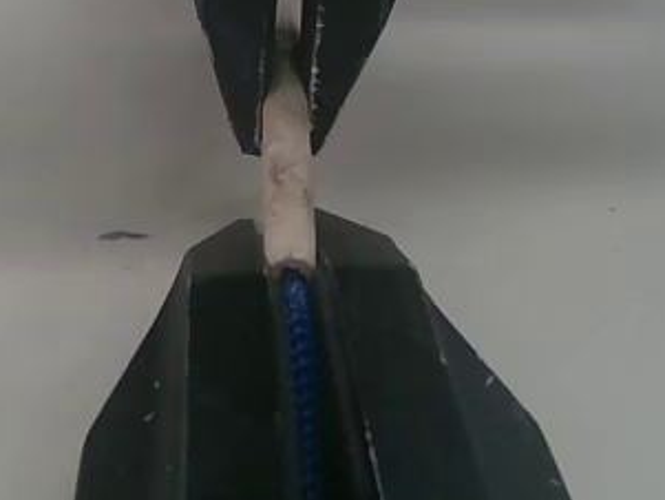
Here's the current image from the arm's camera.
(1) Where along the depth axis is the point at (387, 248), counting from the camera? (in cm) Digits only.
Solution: 8.5
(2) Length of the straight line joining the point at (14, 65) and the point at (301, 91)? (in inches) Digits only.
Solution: 2.1
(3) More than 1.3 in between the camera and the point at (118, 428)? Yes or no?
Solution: Yes.
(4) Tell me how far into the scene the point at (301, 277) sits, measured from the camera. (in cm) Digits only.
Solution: 8.3
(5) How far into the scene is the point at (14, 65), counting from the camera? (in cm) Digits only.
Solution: 12.7
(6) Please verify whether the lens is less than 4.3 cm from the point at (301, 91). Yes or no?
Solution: No.
